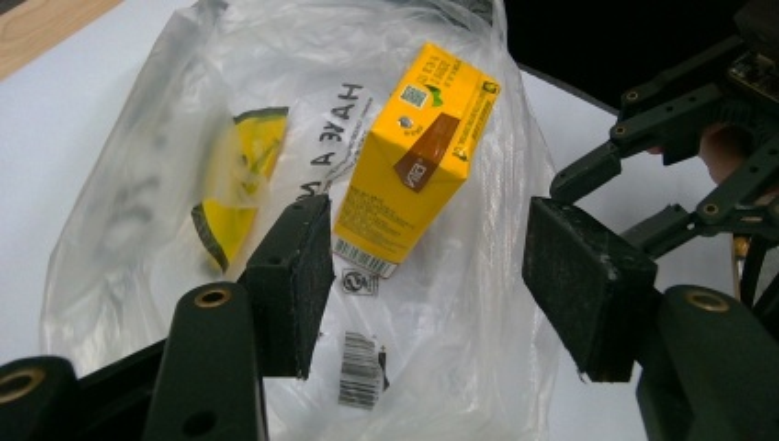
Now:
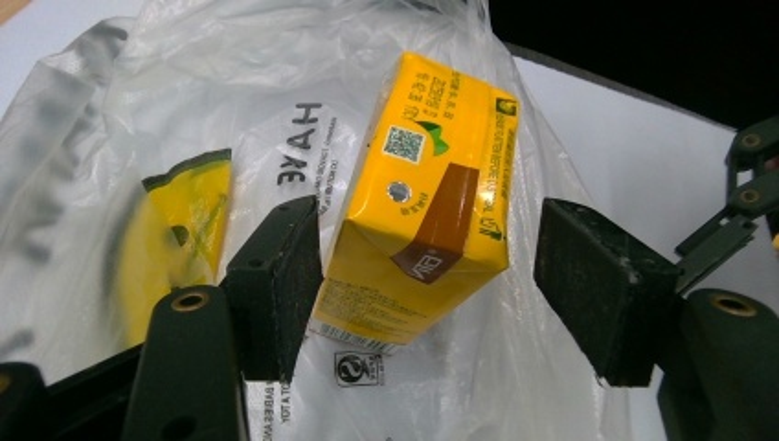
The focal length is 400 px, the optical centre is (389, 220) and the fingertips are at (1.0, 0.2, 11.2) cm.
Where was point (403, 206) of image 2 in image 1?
[406, 130]
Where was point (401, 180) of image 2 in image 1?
[408, 116]
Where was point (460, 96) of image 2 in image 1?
[457, 74]
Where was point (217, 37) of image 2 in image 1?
[292, 18]
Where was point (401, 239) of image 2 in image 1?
[401, 149]
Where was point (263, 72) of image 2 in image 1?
[321, 52]
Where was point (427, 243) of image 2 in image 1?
[416, 154]
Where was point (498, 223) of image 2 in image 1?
[466, 151]
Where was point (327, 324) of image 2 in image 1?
[342, 239]
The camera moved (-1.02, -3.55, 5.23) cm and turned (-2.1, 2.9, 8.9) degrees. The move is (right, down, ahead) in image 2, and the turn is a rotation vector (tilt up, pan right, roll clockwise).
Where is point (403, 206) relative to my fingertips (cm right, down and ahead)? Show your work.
In image 1: (406, 130)
Lens distortion: small
Without the rotation = (406, 130) rotated by (2.1, -2.9, -8.9) degrees = (370, 115)
Parallax in y = 115 − 206 = -91 px
Pixels from centre = 115 − 220 = -105 px
Depth = (focal length × move down − pixels from centre × move ahead) ÷ parallax = (400 × (-3.55) − (-105) × 5.23) ÷ (-91) = (-1420 − (-549.15)) ÷ (-91) = -870.85 ÷ (-91) = 9.6 cm
Right of the camera = (x − centre x) × depth ÷ focal length = (403 − 389) × 9.6 ÷ 400 = 0.3 cm
Down from the camera = (y − centre y) × depth ÷ focal length = (206 − 220) × 9.6 ÷ 400 = -0.3 cm
Offset = (right, down, depth) − fingertips = (0.3, -0.3, 9.6) − (1.0, 0.2, 11.2) = (-0.7, -0.5, -1.6) cm
Between the fingers? yes
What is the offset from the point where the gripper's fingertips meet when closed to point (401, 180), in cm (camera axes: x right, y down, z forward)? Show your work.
In image 1: (408, 116)
Lens distortion: small
Without the rotation = (408, 116) rotated by (2.1, -2.9, -8.9) degrees = (370, 100)
Parallax in y = 100 − 180 = -80 px
Pixels from centre = 100 − 220 = -120 px
Depth = (focal length × move down − pixels from centre × move ahead) ÷ parallax = (400 × (-3.55) − (-120) × 5.23) ÷ (-80) = (-1420 − (-627.6)) ÷ (-80) = -792.4 ÷ (-80) = 9.9 cm
Right of the camera = (x − centre x) × depth ÷ focal length = (401 − 389) × 9.9 ÷ 400 = 0.3 cm
Down from the camera = (y − centre y) × depth ÷ focal length = (180 − 220) × 9.9 ÷ 400 = -1.0 cm
Offset = (right, down, depth) − fingertips = (0.3, -1.0, 9.9) − (1.0, 0.2, 11.2) = (-0.7, -1.2, -1.3) cm
Between the fingers? maybe
